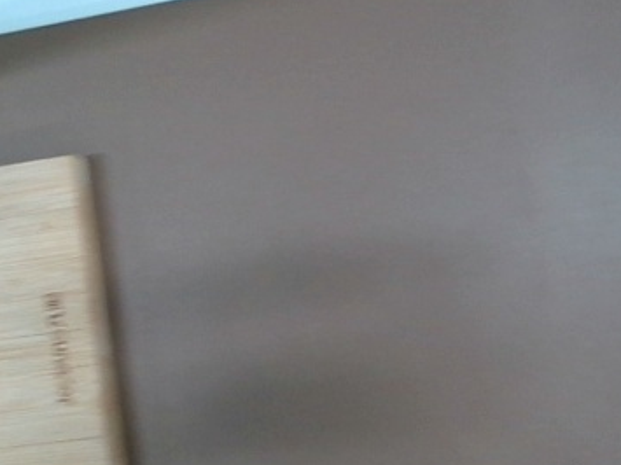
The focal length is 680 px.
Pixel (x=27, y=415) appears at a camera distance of 0.440 m.
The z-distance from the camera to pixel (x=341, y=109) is 0.417 m.
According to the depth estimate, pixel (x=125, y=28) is 0.450 m from the camera.
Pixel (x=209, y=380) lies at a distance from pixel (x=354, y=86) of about 0.204 m.
